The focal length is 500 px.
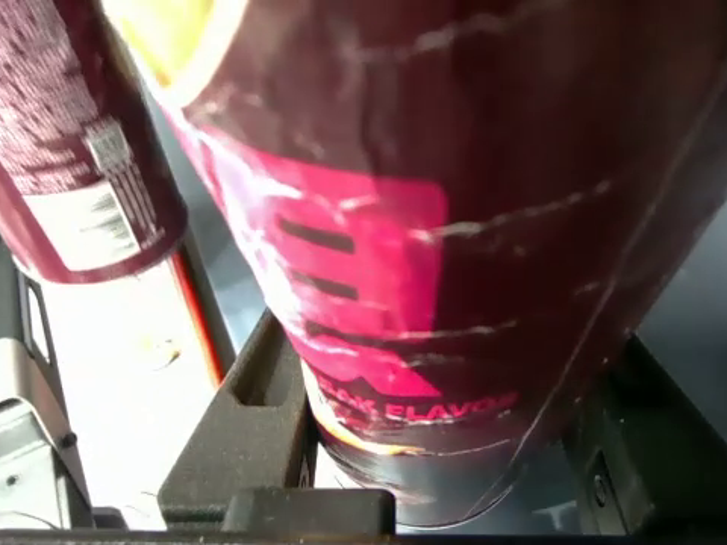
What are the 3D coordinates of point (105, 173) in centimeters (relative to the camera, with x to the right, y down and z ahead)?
(-7.9, -3.0, 15.7)

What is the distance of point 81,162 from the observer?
150mm

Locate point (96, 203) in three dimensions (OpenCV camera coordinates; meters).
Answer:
(-0.084, -0.022, 0.161)

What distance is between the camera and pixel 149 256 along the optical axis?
18.4 cm

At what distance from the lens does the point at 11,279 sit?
0.386m

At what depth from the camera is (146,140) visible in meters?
0.163

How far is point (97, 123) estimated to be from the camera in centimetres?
14.6

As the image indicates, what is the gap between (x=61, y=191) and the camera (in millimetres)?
154

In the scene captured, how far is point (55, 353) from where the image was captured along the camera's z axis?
0.390m

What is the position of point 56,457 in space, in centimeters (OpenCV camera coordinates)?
(-19.8, 12.0, 33.4)

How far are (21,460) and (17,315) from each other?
10.1 centimetres

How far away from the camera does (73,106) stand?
0.139 meters

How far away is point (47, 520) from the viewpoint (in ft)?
1.006
